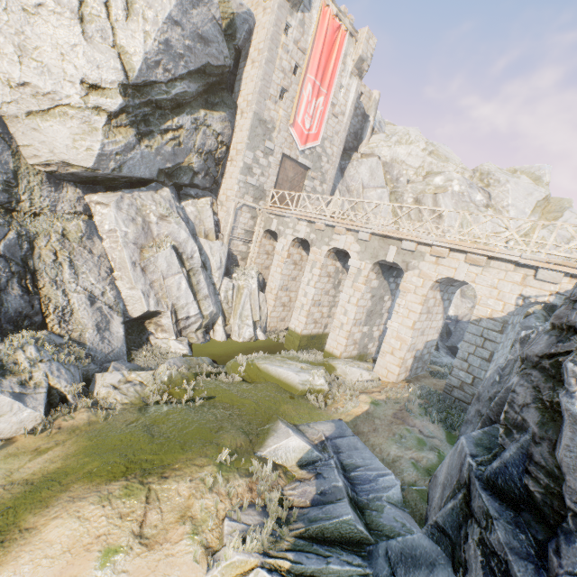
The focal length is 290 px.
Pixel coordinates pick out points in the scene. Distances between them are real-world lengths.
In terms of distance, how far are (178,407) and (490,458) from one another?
8.26 m

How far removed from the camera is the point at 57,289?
11.4 metres

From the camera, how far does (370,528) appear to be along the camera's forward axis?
609cm

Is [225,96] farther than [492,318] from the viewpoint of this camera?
Yes

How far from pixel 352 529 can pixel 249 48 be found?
80.2ft

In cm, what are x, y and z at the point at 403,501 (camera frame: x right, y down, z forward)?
(277, 514, 696)

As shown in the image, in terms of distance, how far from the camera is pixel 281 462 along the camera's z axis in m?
7.49

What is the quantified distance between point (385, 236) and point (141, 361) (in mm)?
12607

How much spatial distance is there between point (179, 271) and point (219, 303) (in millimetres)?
3505

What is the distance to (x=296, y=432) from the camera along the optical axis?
327 inches

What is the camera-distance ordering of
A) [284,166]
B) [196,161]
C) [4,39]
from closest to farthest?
[4,39] → [196,161] → [284,166]

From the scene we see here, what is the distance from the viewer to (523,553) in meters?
3.35

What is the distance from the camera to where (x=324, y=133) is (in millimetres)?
22312

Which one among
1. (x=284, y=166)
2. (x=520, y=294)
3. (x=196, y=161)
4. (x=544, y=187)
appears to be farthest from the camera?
(x=544, y=187)

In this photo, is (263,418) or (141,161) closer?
(263,418)

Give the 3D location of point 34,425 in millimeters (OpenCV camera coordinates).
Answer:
(-6969, 3775, 7922)

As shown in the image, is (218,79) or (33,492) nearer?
(33,492)

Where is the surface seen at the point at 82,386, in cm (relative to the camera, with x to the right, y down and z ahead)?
(-674, 320, 945)

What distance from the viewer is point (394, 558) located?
5.07 metres

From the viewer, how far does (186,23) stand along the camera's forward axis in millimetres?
14320

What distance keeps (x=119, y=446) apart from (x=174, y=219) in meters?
11.5

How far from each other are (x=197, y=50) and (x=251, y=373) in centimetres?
1689

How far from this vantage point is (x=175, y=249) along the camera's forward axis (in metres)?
15.5
